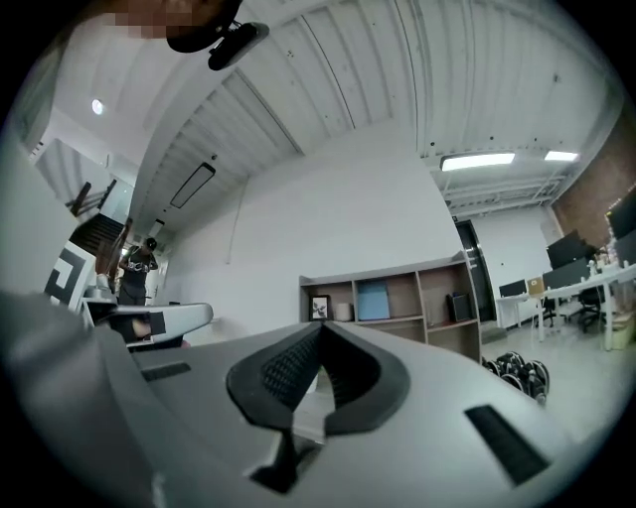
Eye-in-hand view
Given pixel (276, 117) and pixel (208, 278), the farther one from the lens is pixel (208, 278).
Given pixel (267, 209) and pixel (457, 240), the farther one from the lens is pixel (267, 209).
Given pixel (381, 173) and pixel (335, 150), the farther one from the lens is pixel (335, 150).
Seen from the camera, pixel (247, 247) lies at a depth of 1.37 m.
The 3D distance between pixel (267, 209) and pixel (457, 240) comes to 1.55 m.
